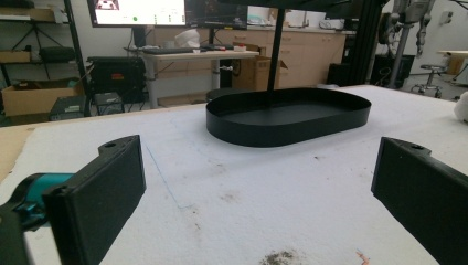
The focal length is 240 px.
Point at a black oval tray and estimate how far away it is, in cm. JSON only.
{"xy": [277, 118], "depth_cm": 40.6}
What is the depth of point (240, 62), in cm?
247.9
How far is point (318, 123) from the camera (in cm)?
32.5
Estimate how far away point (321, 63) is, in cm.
328.1
